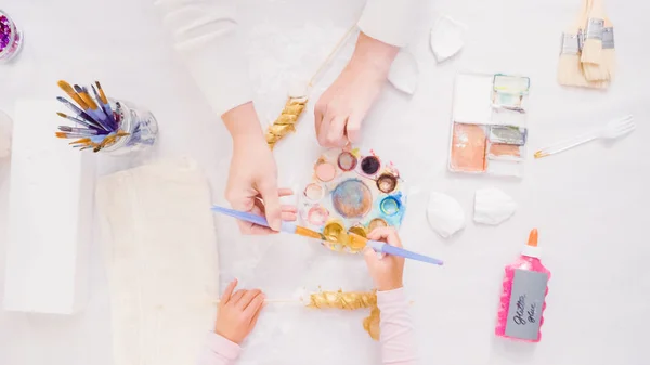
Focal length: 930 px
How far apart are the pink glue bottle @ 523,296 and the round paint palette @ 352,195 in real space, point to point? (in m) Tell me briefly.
Around 0.31 m, point to point.
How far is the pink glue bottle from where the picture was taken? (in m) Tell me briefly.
Around 1.43 m.
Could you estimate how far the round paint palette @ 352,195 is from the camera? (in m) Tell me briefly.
Approximately 1.46 m.
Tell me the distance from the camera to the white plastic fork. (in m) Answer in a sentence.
It's roughly 1.46 m from the lens.
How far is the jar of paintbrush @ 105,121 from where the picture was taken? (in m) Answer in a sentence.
I'd estimate 1.32 m.
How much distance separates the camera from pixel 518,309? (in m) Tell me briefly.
Roughly 1.43 m.
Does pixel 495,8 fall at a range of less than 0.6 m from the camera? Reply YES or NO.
NO.
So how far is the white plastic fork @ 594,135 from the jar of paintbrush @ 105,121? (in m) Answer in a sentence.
It's about 0.75 m.
